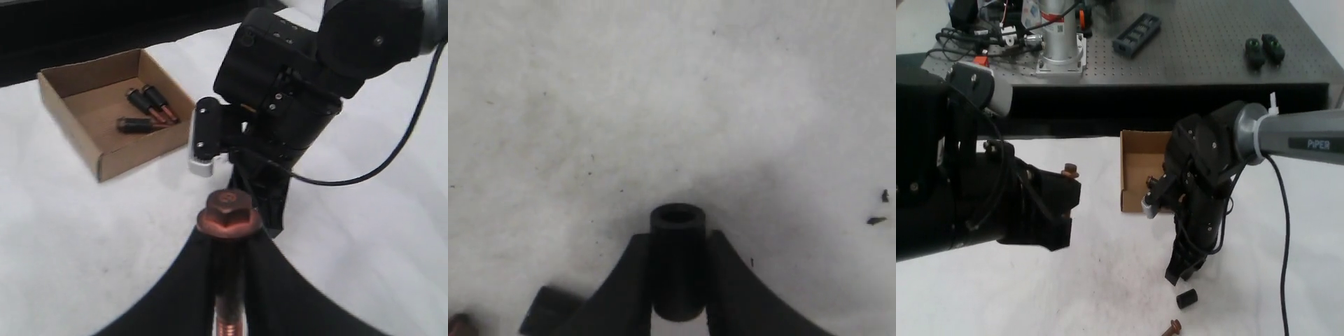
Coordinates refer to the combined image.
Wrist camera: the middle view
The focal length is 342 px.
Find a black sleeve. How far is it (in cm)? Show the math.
Location: (678, 269)
Edge pixels: (678, 203), (678, 321)
Apparent size = 321 - 203 = 118 px
Actual size: about 3.7 cm
Distance from the camera = focal length * actual size / apparent size = 342 * 3.7 / 118 = 10.7 cm
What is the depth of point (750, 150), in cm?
12.8
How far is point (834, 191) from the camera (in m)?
0.134
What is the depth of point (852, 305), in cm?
14.9
